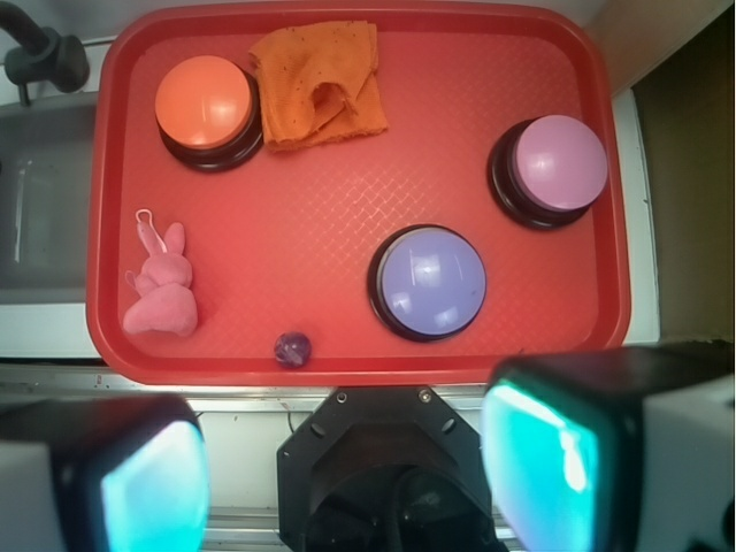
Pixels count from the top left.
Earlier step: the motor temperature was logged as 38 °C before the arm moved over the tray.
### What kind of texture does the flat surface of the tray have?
A fine crosshatched texture

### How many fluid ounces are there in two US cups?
Two US cups contain 16 US fluid ounces.

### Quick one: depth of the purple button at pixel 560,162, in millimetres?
roughly 263 millimetres

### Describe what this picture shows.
A red tray holds three round push buttons, an orange cloth, a pink plush bunny and a small dark purple ball, with a gripper's two glowing fingertips at the bottom of the view.

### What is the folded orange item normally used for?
Wiping or cleaning surfaces

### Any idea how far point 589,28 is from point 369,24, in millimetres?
roughly 190 millimetres

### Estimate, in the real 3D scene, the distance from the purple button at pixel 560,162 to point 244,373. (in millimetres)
roughly 273 millimetres

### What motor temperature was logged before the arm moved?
38 °C

